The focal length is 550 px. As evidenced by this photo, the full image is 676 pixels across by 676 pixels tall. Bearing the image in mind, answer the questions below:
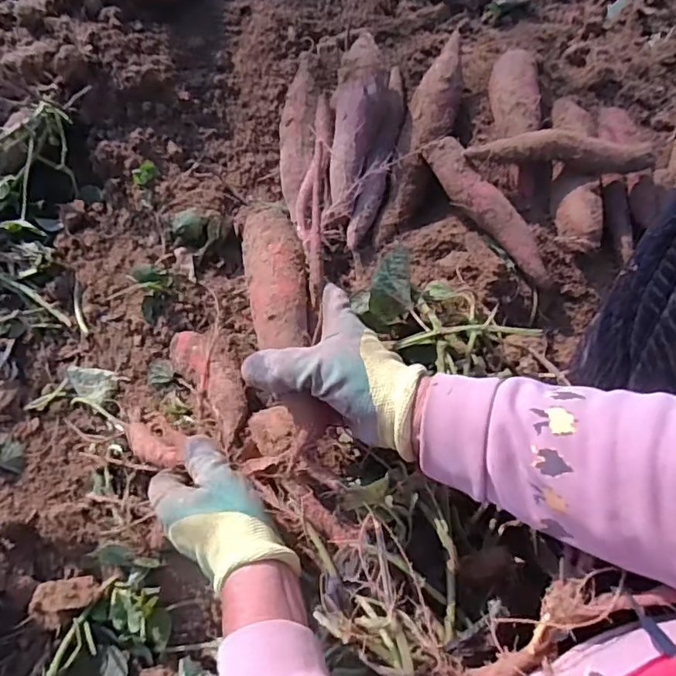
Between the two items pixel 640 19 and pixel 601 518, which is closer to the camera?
pixel 601 518

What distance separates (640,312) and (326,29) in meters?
0.575

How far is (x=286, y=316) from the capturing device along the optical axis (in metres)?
0.404

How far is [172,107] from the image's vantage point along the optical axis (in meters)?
0.676

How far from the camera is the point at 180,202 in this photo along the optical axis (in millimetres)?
653

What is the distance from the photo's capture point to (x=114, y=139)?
662mm

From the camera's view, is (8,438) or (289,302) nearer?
(289,302)

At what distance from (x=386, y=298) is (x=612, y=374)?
8.12 inches

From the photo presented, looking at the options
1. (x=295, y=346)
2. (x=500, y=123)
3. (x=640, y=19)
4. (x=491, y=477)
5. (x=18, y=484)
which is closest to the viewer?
(x=491, y=477)

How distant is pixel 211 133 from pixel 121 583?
53.4 centimetres

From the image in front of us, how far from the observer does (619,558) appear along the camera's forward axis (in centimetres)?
31.4

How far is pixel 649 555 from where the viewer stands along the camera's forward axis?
30.0 cm

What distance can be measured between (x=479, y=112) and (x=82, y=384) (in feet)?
1.858

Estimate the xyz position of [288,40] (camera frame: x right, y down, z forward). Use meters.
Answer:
(-0.063, -0.383, 0.708)

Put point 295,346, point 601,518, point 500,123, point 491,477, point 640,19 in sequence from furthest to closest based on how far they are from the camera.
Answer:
1. point 640,19
2. point 500,123
3. point 295,346
4. point 491,477
5. point 601,518

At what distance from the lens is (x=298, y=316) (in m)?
0.411

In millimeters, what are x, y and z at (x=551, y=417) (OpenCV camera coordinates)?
(125, 46, 321)

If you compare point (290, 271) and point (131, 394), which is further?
point (131, 394)

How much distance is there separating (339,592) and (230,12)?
0.708 metres

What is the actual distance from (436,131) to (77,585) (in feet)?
2.050

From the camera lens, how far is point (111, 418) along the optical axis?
59.0 centimetres

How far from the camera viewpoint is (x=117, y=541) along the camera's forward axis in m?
0.564

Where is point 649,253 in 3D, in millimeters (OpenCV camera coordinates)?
(196, -53, 347)
